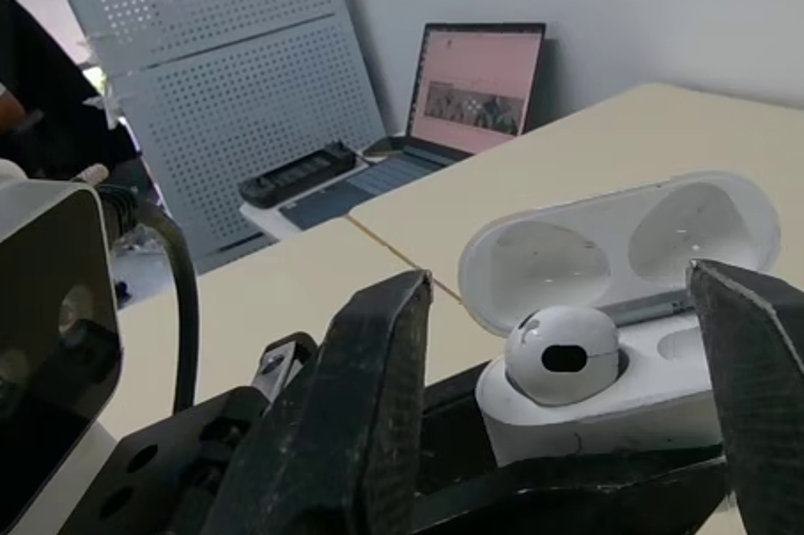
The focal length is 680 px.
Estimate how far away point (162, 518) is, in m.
0.100
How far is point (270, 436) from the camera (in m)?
0.064
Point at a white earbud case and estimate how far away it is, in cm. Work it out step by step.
Position in the image: (615, 254)
Edges: (610, 195), (649, 449)
Span in pixels = √((649 − 610)² + (449 − 195)²) = 257 px
Real span ≈ 4.3 cm
Depth = focal length × real span ÷ span in pixels = 680 × 4.3 ÷ 257 = 11.4 cm
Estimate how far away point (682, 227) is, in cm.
12.3
